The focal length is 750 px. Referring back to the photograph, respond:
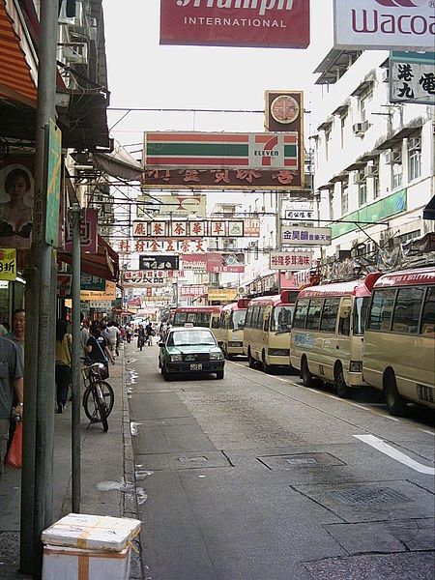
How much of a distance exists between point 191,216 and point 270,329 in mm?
8631

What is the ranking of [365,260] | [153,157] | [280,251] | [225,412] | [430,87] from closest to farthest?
[430,87] < [225,412] < [153,157] < [365,260] < [280,251]

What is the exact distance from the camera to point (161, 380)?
22.8 metres

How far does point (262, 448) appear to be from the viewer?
33.6ft

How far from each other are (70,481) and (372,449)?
399 centimetres

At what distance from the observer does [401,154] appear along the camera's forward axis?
2762 cm

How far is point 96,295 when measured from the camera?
25.6m

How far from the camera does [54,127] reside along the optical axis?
4.87 metres

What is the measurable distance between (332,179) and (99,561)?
3275 centimetres

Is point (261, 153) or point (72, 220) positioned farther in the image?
point (261, 153)

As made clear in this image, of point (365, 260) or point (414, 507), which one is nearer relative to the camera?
point (414, 507)

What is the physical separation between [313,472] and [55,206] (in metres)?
5.02

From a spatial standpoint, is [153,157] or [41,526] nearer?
[41,526]

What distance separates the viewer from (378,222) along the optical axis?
28.6 meters

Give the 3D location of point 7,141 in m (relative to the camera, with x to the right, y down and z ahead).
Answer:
(-2.41, -1.70, 8.66)

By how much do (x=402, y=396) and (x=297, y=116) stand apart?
9.22 metres

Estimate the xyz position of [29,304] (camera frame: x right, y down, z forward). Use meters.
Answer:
(-1.30, 0.10, 5.21)

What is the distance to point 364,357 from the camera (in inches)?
569

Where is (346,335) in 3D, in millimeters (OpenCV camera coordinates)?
(2734, 973, 15984)

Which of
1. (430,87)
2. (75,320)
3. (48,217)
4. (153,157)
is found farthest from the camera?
(153,157)

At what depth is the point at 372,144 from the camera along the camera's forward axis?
30.2 m

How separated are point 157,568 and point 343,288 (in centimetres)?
1198

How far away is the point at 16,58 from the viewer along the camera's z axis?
16.5 feet
